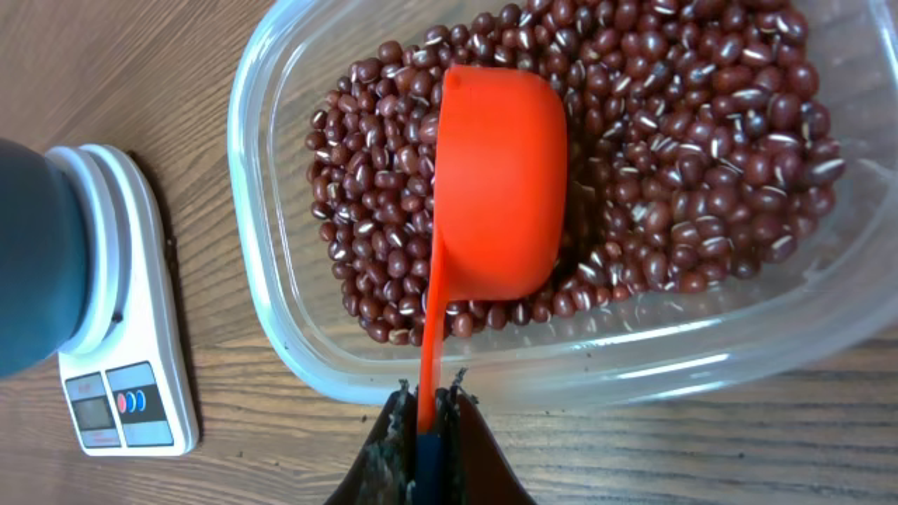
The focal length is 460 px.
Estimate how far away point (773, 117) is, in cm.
9.8
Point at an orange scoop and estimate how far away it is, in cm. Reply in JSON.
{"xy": [503, 133], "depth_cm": 10.4}
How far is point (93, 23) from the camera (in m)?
0.361
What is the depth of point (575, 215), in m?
0.128
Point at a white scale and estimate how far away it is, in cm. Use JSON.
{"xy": [122, 376], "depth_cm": 29.9}
